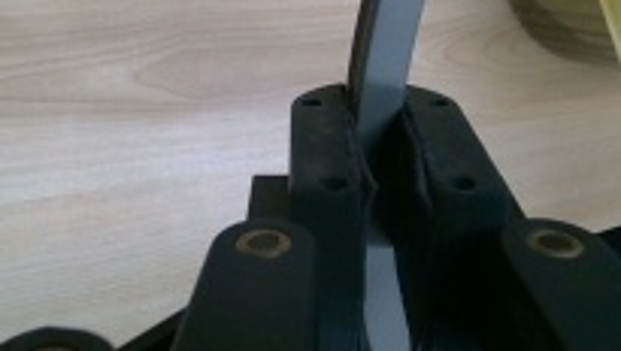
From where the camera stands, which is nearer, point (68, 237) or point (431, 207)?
point (431, 207)

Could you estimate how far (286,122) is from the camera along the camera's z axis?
32.4 centimetres

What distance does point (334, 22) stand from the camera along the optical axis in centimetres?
32.2

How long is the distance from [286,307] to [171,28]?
23.8cm

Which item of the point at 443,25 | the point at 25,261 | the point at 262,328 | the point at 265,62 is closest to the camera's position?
the point at 262,328

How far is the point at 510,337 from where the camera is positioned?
0.236 ft

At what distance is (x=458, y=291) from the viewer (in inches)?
3.20

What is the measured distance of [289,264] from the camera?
0.070 meters

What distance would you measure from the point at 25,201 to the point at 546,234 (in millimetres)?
242

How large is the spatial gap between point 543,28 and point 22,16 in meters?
0.296

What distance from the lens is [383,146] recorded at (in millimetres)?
106

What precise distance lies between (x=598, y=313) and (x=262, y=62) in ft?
0.850

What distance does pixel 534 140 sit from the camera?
1.392 feet

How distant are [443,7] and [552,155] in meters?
0.143

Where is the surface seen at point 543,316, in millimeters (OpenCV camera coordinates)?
(22, 13, 62)

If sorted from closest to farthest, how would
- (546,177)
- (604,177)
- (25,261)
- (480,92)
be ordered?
(25,261) → (480,92) → (546,177) → (604,177)

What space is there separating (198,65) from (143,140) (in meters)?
0.041

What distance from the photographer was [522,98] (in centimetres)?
40.9

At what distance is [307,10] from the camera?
0.313 metres

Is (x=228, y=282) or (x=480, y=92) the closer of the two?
(x=228, y=282)

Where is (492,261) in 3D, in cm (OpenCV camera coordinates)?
(2.1, 1.0, 7.6)

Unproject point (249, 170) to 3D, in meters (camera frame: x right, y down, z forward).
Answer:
(-0.029, -0.003, 0.321)

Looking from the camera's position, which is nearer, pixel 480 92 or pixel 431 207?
pixel 431 207
